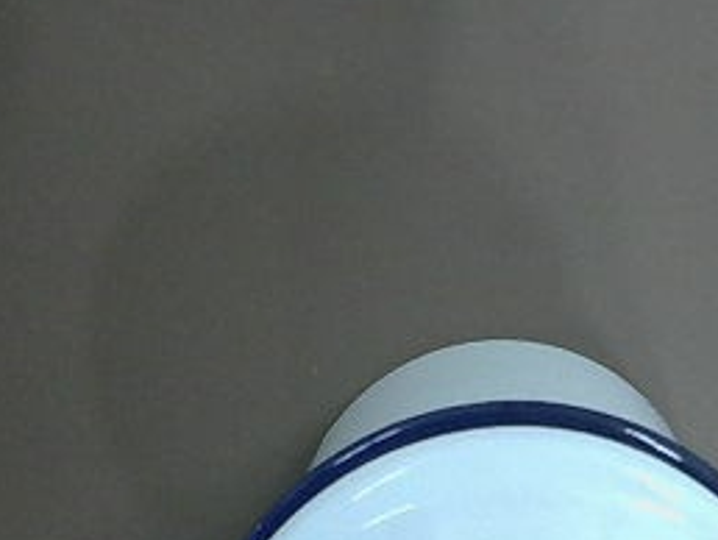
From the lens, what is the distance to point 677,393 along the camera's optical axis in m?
0.312

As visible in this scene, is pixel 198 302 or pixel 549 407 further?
pixel 198 302

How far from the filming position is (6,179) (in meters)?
0.318

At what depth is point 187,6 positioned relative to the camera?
31.1 centimetres

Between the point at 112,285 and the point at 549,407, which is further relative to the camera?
the point at 112,285

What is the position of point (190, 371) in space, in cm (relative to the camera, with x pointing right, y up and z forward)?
(-4.0, -2.4, 32.1)

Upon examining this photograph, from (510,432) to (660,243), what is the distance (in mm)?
119

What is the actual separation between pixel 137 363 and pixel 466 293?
80mm

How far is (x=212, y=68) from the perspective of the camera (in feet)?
1.023

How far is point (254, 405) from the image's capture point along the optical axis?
1.052ft

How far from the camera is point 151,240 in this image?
317 mm

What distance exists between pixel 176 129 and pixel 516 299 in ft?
0.298

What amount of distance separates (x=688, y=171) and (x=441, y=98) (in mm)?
62

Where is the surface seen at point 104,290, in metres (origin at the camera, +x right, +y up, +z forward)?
(-0.060, -0.005, 0.320)

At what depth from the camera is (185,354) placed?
1.051 ft

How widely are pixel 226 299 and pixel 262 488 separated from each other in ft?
0.153

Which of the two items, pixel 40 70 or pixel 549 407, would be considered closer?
pixel 549 407

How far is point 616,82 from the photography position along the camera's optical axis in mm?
304

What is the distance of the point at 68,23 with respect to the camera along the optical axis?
313mm

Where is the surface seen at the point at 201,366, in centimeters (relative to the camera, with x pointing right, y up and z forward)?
(-3.7, -2.3, 32.0)

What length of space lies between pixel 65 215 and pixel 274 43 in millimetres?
64
